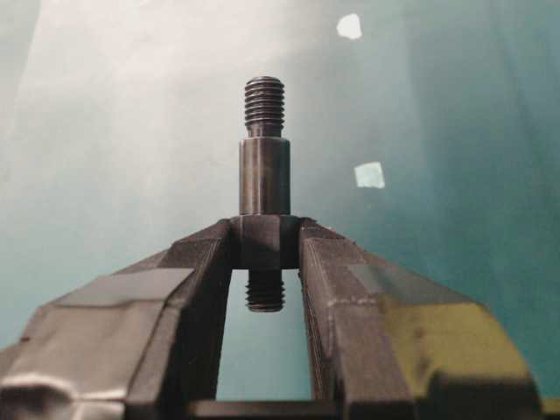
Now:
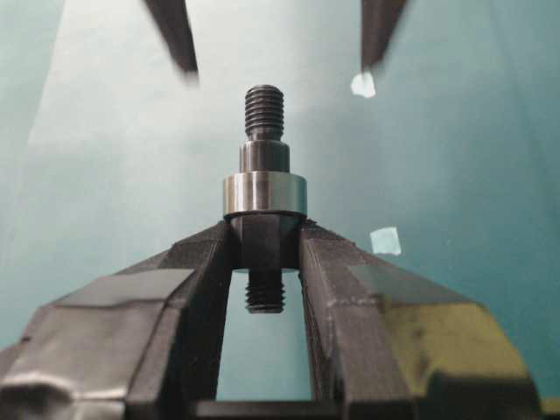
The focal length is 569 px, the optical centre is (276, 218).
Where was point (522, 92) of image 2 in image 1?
[504, 34]
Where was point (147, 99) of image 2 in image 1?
[135, 42]
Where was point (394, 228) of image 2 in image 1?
[376, 165]
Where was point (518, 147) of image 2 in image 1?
[498, 87]
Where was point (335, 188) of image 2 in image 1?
[320, 127]
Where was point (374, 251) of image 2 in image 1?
[357, 187]
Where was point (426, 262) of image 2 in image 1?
[406, 197]
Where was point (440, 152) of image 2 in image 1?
[422, 93]
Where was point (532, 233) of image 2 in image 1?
[509, 168]
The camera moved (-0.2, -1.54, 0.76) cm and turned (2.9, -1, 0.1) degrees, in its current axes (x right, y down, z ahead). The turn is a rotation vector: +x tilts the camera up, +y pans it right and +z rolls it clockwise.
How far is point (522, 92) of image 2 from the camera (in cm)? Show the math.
In image 1: (504, 34)
Lens distortion: small
With the camera's turn undone = (504, 34) rotated by (-2.9, 1, -0.1) degrees = (512, 64)
Shift in y = 64 - 92 = -28 px
Pixels from centre = 64 - 218 = -154 px
Depth = (focal length * move down - pixels from centre * move ahead) / shift = (569 * (-1.54) - (-154) * 0.76) / (-28) = (-876.26 - (-117.04)) / (-28) = -759.22 / (-28) = 27.1 cm
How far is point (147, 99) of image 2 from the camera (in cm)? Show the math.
In image 1: (135, 42)
Lens distortion: small
With the camera's turn undone = (135, 42) rotated by (-2.9, 1, -0.1) degrees = (147, 74)
Shift in y = 74 - 99 = -25 px
Pixels from centre = 74 - 218 = -144 px
Depth = (focal length * move down - pixels from centre * move ahead) / shift = (569 * (-1.54) - (-144) * 0.76) / (-25) = (-876.26 - (-109.44)) / (-25) = -766.82 / (-25) = 30.7 cm
